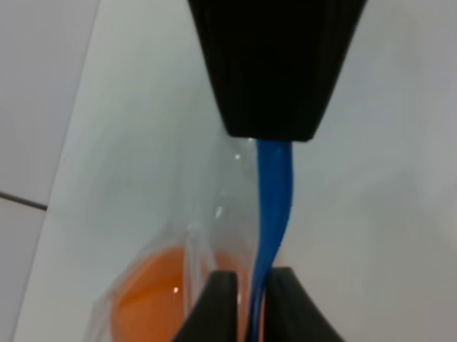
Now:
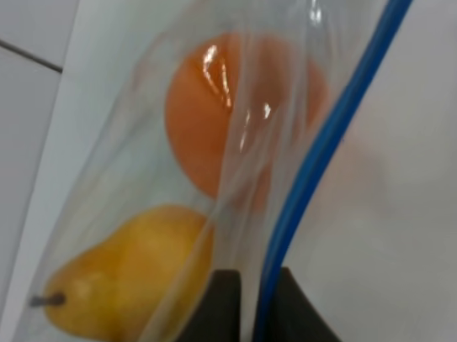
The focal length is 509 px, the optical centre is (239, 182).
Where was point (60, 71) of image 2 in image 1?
[45, 209]
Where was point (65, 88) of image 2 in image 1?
[49, 225]
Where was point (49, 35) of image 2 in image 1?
[35, 178]
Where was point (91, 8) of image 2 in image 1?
[75, 151]
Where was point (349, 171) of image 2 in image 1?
hidden
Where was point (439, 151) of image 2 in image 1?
[361, 322]
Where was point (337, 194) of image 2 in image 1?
out of view
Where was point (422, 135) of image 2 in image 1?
[347, 305]
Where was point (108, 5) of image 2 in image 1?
[89, 150]
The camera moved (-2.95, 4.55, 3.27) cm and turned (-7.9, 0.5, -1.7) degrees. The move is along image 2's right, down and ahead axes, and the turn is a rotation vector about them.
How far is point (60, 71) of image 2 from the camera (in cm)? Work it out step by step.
Same point in image 1: (45, 209)
Lens distortion: small
Without the rotation = (45, 209) rotated by (7.9, -0.5, 1.7) degrees = (40, 133)
Parallax in y = 133 - 71 = 62 px
Pixels from centre = 133 - 182 = -49 px
Depth = (focal length * move down - pixels from centre * move ahead) / parallax = (509 * 4.55 - (-49) * 3.27) / 62 = (2315.95 - (-160.23)) / 62 = 2476.18 / 62 = 39.9 cm
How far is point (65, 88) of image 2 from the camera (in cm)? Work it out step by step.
Same point in image 1: (49, 225)
Lens distortion: small
Without the rotation = (49, 225) rotated by (7.9, -0.5, 1.7) degrees = (44, 149)
Parallax in y = 149 - 88 = 61 px
Pixels from centre = 149 - 182 = -33 px
Depth = (focal length * move down - pixels from centre * move ahead) / parallax = (509 * 4.55 - (-33) * 3.27) / 61 = (2315.95 - (-107.91)) / 61 = 2423.86 / 61 = 39.7 cm
